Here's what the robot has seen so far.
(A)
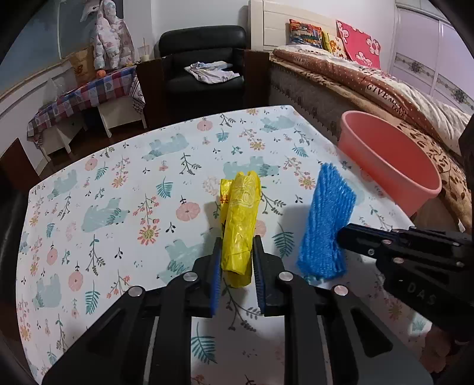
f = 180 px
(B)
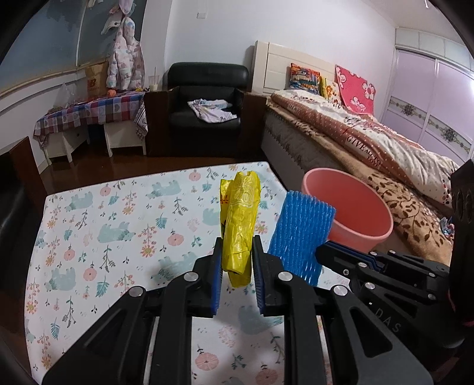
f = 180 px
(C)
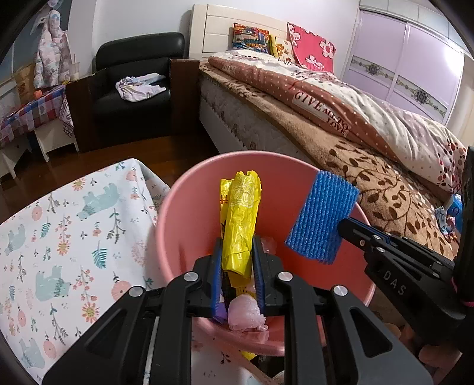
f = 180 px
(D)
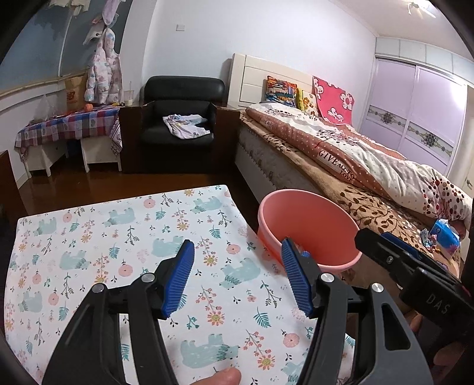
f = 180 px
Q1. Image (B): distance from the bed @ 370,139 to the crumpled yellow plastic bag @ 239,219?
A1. About 27.6 inches.

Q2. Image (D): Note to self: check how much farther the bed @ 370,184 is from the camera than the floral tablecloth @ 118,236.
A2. Depth difference is 10.0 inches.

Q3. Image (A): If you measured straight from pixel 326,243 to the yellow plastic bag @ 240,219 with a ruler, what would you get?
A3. It's about 2.9 inches.

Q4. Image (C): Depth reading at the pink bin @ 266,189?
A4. Roughly 10.1 inches.

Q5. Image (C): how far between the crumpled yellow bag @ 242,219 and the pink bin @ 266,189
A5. About 5.8 inches apart.

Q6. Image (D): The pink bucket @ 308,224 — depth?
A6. I'd say 17.0 inches.

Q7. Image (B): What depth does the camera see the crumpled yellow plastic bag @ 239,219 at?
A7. It's 4.6 inches away.

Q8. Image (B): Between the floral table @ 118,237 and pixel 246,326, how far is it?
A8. I'd say 8.4 inches.

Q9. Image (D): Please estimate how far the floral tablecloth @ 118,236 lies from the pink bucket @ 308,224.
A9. I'd say 16.5 inches.

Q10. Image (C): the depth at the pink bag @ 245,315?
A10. It's roughly 9.1 inches from the lens.

